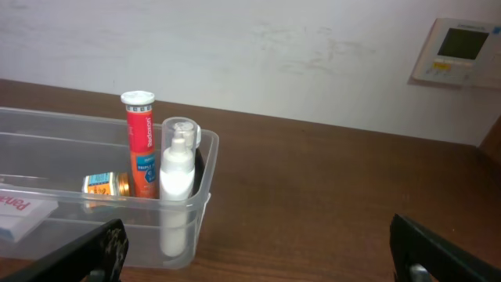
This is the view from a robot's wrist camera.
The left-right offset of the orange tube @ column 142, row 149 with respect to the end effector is 12.2 cm to the left.
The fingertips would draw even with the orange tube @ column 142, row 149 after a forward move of 18.6 cm.
